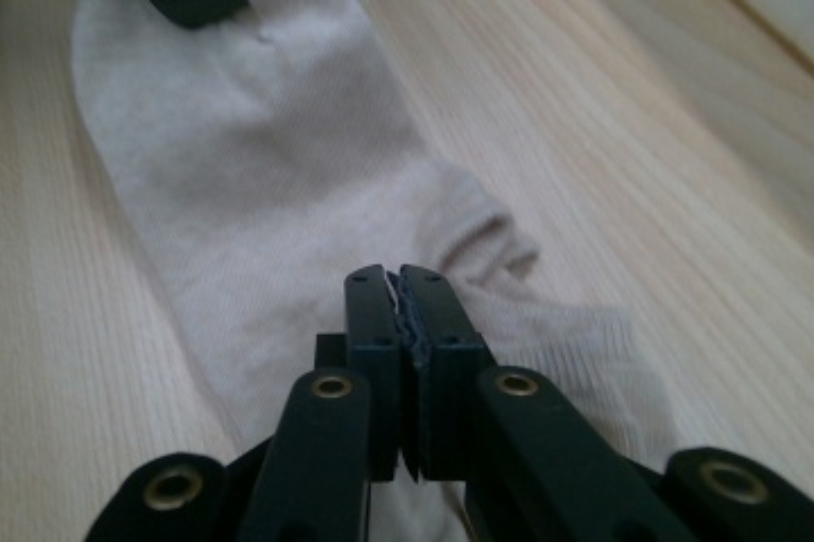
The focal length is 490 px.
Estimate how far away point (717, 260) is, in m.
0.13
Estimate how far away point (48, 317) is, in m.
0.13
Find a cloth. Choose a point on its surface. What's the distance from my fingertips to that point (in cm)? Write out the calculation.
Where the fingertips would meet: pixel (388, 299), depth ≈ 11.2 cm
Cloth: pixel (286, 186), depth ≈ 12.5 cm
Forward = object depth - fingertip depth = 12.5 - 11.2 = 1.3 cm
Right of the fingertips ≈ -2.5 cm
Down from the fingertips ≈ -2.8 cm
Total distance = √(forward² + right² + down²) = √(1.3² + (-2.5)² + (-2.8)²) = 4.0 cm
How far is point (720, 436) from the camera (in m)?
0.11
